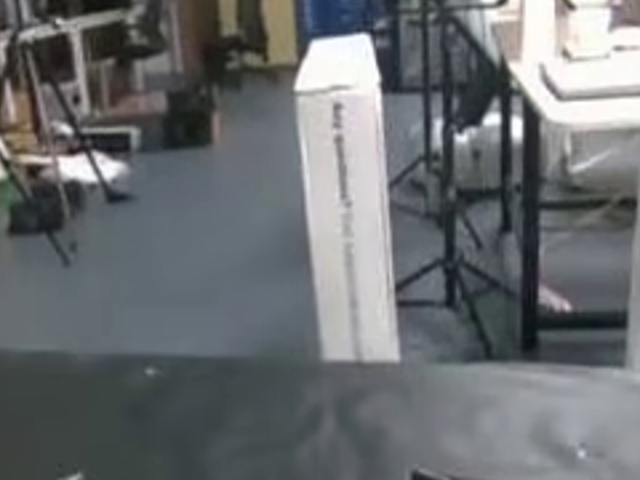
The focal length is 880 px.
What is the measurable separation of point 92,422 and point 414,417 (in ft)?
0.662

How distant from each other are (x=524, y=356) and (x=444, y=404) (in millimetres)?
1838

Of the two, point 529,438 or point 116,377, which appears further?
point 116,377

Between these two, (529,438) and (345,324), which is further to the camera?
(345,324)

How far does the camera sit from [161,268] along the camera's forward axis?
3.199m

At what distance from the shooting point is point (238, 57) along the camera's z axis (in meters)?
6.211

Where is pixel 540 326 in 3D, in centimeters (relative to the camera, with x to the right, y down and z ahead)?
(56.5, 22.9, 237.1)

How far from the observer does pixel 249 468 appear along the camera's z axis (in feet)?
1.603

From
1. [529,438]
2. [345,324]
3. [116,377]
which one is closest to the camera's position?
[529,438]

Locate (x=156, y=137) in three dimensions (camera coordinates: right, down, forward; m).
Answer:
(-1.000, -0.617, 5.268)

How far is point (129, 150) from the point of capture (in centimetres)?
504.8

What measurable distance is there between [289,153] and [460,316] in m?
2.318

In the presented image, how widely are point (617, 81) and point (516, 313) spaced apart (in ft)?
4.023

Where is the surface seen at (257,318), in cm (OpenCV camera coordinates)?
(-20.0, 24.4, 271.5)

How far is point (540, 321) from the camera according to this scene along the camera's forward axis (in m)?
2.369

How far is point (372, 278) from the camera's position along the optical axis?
126.0 centimetres

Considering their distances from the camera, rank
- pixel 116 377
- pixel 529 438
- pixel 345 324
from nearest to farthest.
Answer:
pixel 529 438 → pixel 116 377 → pixel 345 324

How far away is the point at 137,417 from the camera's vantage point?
0.549m

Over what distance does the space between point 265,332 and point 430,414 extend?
82.29 inches

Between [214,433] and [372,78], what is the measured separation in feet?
2.543

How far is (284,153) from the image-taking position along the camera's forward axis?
474.4cm

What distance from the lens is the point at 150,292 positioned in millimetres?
2973
